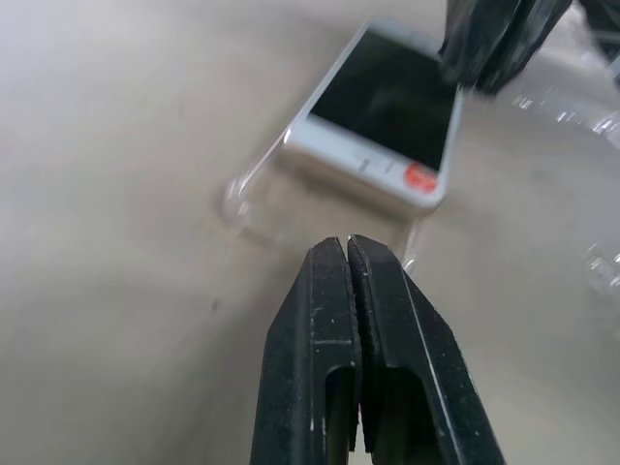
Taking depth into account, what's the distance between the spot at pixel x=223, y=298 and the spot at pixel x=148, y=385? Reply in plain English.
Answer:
The real-world distance between the spot at pixel x=223, y=298 and the spot at pixel x=148, y=385 is approximately 2.5cm.
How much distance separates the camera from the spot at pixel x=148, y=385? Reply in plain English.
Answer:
From the viewpoint of this photo, the spot at pixel x=148, y=385 is 8.1cm away.
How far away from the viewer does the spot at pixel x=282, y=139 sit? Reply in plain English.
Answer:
The scene depth at the spot at pixel x=282, y=139 is 13.2cm.
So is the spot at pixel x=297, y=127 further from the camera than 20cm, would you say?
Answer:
No
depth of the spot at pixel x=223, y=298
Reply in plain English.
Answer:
From the viewpoint of this photo, the spot at pixel x=223, y=298 is 9.4cm away.
